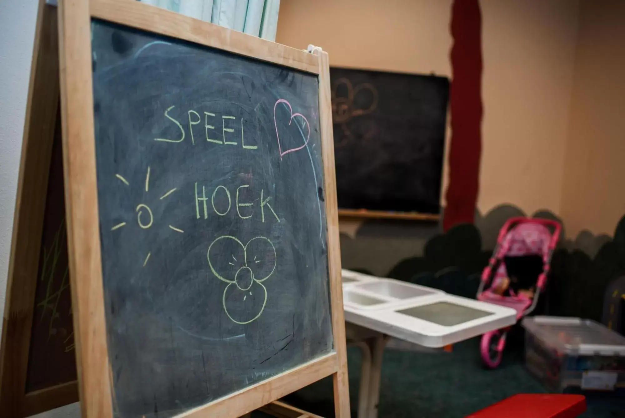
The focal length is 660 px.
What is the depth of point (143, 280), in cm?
106.7
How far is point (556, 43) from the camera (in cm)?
267.2
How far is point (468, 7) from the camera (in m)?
2.57
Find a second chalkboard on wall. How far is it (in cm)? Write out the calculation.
Pixel: (388, 139)
Edges: (381, 72), (396, 209)
Size in pixels = √((396 − 381)² + (209 − 72)²) = 138 px
True size ≈ 53.0 cm
Distance from the camera = focal length × true size ÷ size in pixels = 660 × 53.0 ÷ 138 = 253.5 cm
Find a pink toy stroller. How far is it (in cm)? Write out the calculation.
Pixel: (518, 273)
Edges: (484, 363), (535, 219)
Size in pixels = √((535 − 484)² + (363 − 219)²) = 153 px
True size ≈ 59.6 cm
Distance from the camera = focal length × true size ÷ size in pixels = 660 × 59.6 ÷ 153 = 257.1 cm
